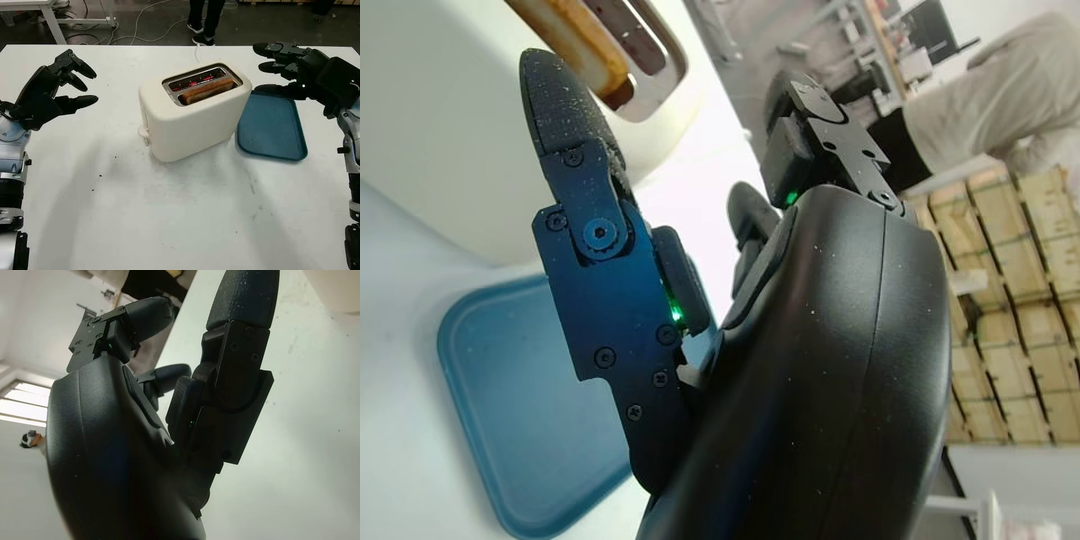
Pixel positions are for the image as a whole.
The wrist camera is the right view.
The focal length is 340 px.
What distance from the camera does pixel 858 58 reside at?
2566mm

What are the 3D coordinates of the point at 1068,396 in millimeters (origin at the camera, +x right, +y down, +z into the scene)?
(2387, 878, 2146)

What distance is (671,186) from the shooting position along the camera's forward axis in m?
0.41

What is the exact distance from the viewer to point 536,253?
0.22 m

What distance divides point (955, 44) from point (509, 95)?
3114 millimetres

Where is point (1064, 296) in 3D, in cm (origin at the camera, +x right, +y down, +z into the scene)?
(224.2, 20.3, 206.0)

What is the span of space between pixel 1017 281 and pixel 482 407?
2.95 m

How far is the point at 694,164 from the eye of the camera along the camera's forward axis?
1.487ft

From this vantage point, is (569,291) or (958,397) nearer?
(569,291)

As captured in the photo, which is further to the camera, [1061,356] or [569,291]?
[1061,356]

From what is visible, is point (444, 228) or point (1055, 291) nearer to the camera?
point (444, 228)

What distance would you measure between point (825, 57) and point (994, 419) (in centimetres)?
304.1

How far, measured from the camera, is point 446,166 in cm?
16.8

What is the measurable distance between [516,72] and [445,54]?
1.07 inches

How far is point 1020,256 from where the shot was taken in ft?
7.08

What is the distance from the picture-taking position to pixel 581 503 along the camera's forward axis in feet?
0.75

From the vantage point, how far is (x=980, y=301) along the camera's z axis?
92.09 inches
